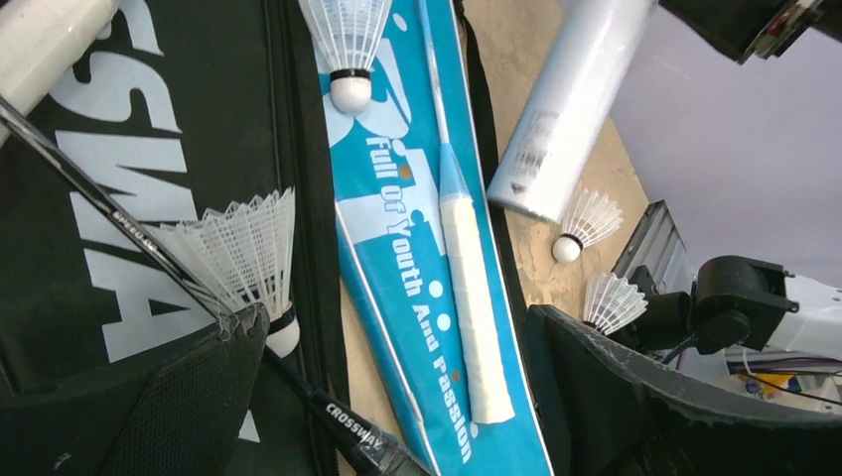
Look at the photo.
[request] Which is horizontally closer to the left edge of the image, the white feather shuttlecock located at (592, 220) or the thin dark racket shaft located at (63, 168)?
1) the thin dark racket shaft
2) the white feather shuttlecock
[reply] 1
[request] A hand sweeping in sideways from the left side of the frame would come level with which one first, the white feather shuttlecock located at (592, 220) or the thin dark racket shaft located at (63, 168)?
1) the white feather shuttlecock
2) the thin dark racket shaft
[reply] 2
